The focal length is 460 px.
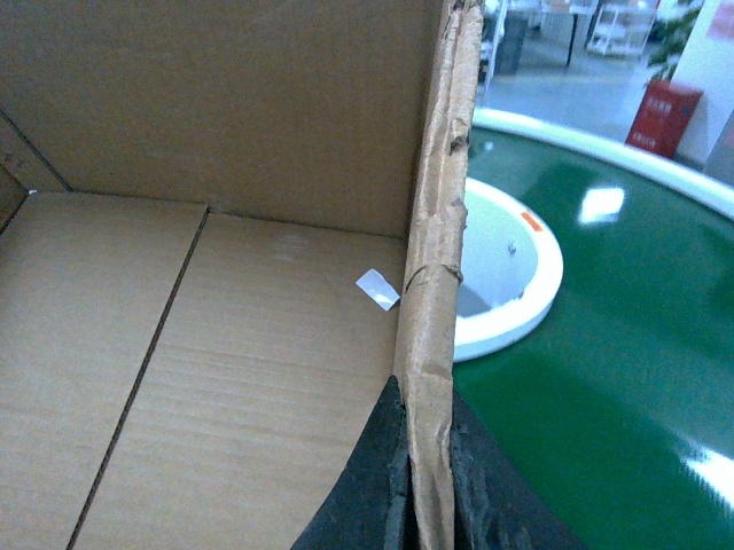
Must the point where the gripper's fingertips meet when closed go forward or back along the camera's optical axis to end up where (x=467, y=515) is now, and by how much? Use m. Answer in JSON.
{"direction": "back", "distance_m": 0.036}

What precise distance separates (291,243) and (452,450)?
268 millimetres

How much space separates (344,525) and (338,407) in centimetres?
20.8

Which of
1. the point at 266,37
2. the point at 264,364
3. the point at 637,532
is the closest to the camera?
the point at 266,37

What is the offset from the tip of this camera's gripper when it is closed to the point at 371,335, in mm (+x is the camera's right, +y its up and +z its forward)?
(-11, -9, 188)

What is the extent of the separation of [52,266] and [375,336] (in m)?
0.23

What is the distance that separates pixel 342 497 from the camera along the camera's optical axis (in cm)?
6.5

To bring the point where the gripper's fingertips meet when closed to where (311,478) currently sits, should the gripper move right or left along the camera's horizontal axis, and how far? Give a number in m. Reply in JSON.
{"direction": "left", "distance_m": 0.043}

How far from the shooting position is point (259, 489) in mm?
242

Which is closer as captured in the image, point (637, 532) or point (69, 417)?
point (69, 417)

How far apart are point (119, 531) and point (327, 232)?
213 millimetres

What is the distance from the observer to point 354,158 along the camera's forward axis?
0.27 meters

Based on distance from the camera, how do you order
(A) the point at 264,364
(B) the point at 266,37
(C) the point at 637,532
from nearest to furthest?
(B) the point at 266,37 → (A) the point at 264,364 → (C) the point at 637,532

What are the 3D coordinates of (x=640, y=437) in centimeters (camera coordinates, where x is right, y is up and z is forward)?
(31.1, -17.8, 53.3)

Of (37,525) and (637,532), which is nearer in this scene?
(37,525)

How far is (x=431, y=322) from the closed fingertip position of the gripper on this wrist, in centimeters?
2.1

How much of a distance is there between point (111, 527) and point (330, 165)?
226mm

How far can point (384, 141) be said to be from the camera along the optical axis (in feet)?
0.82

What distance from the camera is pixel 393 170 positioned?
0.879 feet

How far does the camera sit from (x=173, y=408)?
0.866 ft

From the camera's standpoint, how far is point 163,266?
0.31 meters

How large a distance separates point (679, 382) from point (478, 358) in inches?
10.75

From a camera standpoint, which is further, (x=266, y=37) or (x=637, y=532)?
(x=637, y=532)

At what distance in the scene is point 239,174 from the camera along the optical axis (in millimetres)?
298

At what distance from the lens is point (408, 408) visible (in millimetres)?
81

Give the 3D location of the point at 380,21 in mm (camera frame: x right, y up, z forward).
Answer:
(3, 111, 193)

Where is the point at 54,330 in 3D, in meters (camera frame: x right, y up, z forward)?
(-0.200, -0.029, 0.286)
